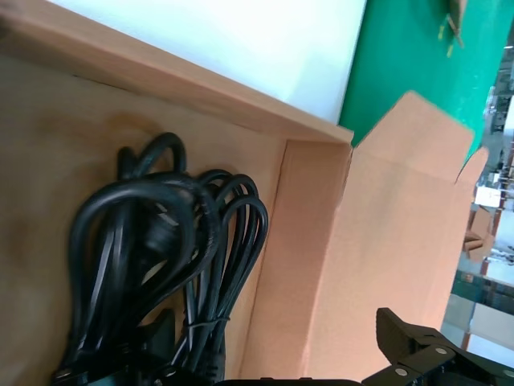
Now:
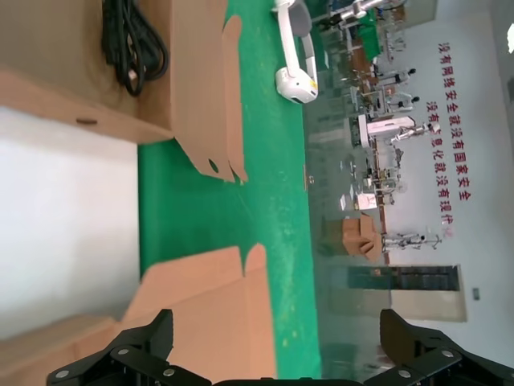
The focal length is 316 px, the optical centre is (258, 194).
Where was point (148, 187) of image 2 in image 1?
out of view
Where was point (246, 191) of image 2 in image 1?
[448, 68]
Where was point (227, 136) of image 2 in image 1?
out of view
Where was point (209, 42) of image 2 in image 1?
out of view
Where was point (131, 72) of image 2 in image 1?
out of view
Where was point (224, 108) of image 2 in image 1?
out of view
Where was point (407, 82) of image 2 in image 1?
out of view
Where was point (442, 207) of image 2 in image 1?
out of view
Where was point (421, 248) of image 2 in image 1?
out of view
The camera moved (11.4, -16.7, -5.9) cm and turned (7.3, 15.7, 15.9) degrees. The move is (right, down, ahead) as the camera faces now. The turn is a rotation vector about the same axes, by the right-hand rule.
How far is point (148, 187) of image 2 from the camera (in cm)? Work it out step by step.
Same point in image 1: out of view, so can't triangulate
Estimated depth ≈ 38.4 cm
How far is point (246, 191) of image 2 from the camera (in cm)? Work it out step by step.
Same point in image 1: (448, 68)
Lens distortion: small
Corrected for the turn = (448, 68) rotated by (-7.3, -15.7, -15.9) degrees = (311, 93)
Shift in y = 93 - 191 = -98 px
Pixels from centre = 93 - 194 = -101 px
Depth = (focal length · move down - pixels from centre · move ahead) / shift = (316 · (-16.7) - (-101) · (-5.9)) / (-98) = (-5277.2 - 595.9) / (-98) = -5873.1 / (-98) = 59.9 cm
